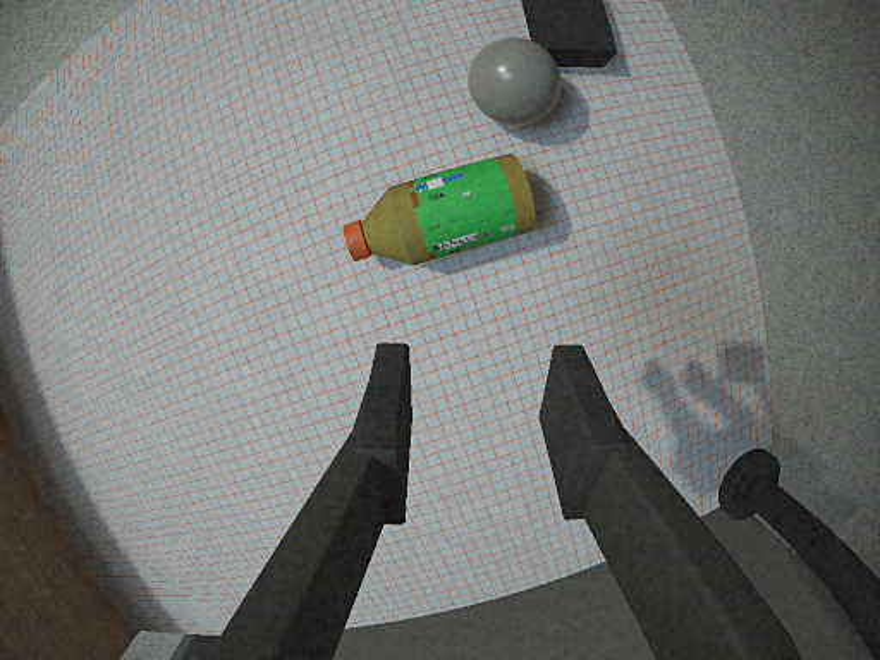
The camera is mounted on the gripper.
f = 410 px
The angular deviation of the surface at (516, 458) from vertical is 90°.
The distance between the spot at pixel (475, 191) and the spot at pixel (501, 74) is 8.8 cm.
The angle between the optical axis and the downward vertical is 10°.
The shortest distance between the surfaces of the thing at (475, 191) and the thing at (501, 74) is 2.5 cm.
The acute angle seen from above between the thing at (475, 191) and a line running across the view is 17°.
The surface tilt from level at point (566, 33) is 0°.
